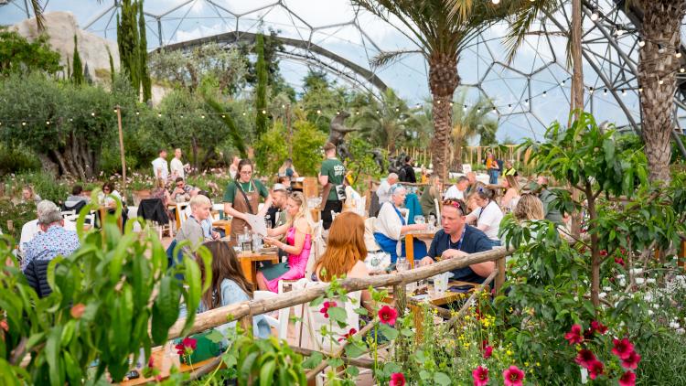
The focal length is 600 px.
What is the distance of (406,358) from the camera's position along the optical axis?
146 inches

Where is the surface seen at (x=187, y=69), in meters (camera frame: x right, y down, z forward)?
(-10.41, -8.22, 40.03)

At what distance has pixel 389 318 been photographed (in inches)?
121

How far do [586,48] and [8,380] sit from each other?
22.8 meters

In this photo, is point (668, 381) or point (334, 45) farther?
point (334, 45)

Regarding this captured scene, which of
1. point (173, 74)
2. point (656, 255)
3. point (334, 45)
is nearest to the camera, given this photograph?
point (656, 255)

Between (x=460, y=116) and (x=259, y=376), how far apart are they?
2977 centimetres

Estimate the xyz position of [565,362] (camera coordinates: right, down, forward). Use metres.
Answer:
(1.34, 1.02, 3.60)

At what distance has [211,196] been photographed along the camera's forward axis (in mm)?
16859

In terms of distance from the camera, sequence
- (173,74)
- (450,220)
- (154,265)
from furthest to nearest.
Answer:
(173,74)
(450,220)
(154,265)

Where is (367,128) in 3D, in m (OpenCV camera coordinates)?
(1.34, -3.56, 33.12)

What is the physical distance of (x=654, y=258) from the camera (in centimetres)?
578

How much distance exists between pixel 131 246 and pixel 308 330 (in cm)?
279

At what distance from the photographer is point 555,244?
3439 mm

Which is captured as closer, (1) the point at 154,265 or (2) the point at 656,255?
(1) the point at 154,265

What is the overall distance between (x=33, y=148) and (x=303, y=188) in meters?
11.5

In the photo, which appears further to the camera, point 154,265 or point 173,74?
point 173,74

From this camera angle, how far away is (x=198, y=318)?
2.66m

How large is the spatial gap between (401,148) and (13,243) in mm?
29864

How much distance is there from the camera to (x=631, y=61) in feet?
58.0

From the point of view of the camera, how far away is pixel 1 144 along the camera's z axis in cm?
2186

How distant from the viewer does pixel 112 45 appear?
4178 cm

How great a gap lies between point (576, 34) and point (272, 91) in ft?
115
